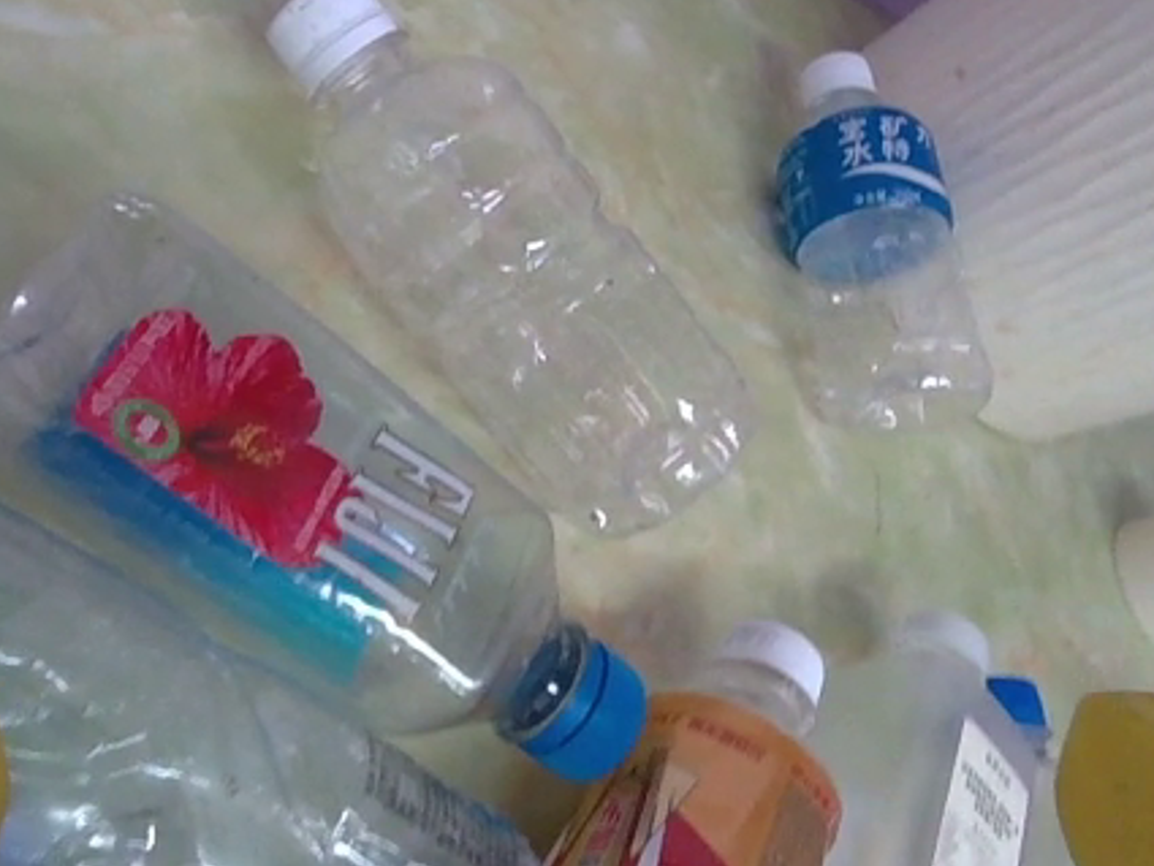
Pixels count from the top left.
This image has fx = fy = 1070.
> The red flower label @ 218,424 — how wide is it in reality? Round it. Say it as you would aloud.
Five centimetres.
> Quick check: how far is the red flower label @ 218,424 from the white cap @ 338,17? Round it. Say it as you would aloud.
Twelve centimetres.
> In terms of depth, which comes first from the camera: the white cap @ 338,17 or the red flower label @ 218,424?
The red flower label.
